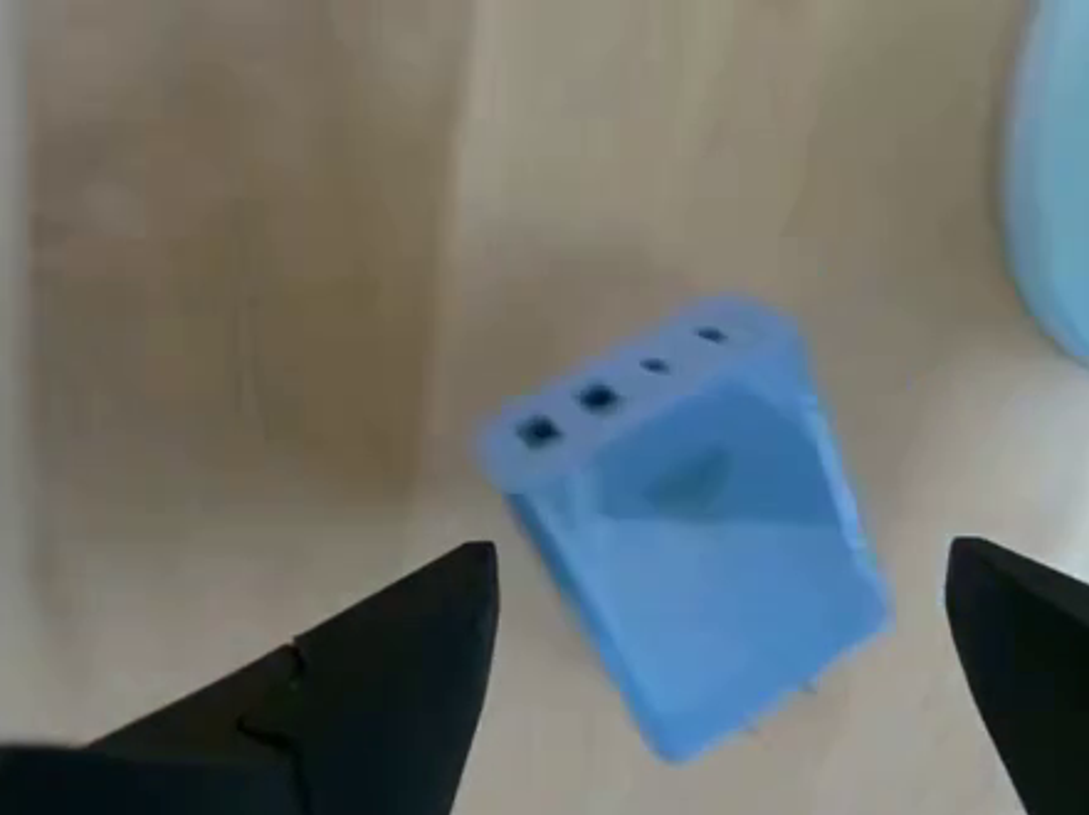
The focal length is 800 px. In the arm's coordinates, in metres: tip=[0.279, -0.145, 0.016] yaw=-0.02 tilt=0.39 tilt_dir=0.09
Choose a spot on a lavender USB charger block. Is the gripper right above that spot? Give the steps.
Lavender USB charger block: at (692, 524)
Spot straight below the gripper: (716, 560)
Gap right in the picture ≈ -0.004 m
Gap up in the picture ≈ 0.006 m
Picture right, in the arm's axes = (cos(yaw), sin(yaw)) = (cos(-0.02), sin(-0.02)) = (1.000, -0.020)
Picture up, in the arm's axes = (-sin(yaw), cos(yaw)) = (0.020, 1.000)
Move = gap right × picture right + gap up × picture up = -0.004 × (1.000, -0.020) + 0.006 × (0.020, 1.000) = (-0.004, 0.006) m
Goal = tip + move = (0.279, -0.145) + (-0.004, 0.006) = (0.275, -0.139) m
Length of the move = √((-0.004)² + 0.006²) = 0.007 m
Lined up (within 0.02 m)? 0.007 < 0.02, so yes
